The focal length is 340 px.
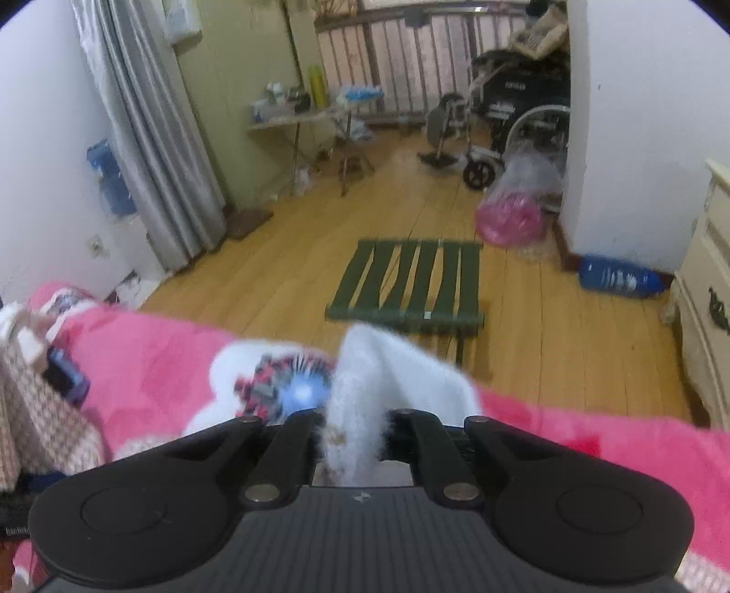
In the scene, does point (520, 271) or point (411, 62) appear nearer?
point (520, 271)

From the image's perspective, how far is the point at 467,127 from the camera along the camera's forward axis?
4.363 feet

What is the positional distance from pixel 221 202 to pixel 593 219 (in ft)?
5.020

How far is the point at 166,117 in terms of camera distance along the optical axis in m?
1.032

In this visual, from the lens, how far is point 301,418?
9.0cm

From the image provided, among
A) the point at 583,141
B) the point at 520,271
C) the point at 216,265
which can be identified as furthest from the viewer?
the point at 216,265

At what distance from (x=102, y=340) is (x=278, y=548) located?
0.451 meters

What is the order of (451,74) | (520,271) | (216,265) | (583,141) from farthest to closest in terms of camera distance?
1. (451,74)
2. (216,265)
3. (520,271)
4. (583,141)

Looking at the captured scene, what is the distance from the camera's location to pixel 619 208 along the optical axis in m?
0.809

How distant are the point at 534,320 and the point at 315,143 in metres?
1.714

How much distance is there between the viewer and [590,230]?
2.991ft

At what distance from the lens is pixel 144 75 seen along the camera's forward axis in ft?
2.852

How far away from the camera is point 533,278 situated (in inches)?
40.29

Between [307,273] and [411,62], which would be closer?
[307,273]

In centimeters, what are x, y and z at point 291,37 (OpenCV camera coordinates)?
(-46.1, -166.8, 152.3)

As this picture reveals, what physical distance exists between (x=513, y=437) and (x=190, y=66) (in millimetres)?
1684

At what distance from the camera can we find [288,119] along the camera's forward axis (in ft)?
4.332

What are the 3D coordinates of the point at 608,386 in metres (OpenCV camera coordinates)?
(0.614, 0.185, 0.703)

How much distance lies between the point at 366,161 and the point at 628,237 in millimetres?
1520

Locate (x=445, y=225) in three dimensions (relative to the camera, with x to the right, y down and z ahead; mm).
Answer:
(305, -348, 1288)

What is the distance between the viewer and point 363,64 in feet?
7.036

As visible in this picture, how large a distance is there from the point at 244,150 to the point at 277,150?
241 mm

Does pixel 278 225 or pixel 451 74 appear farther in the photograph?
pixel 451 74
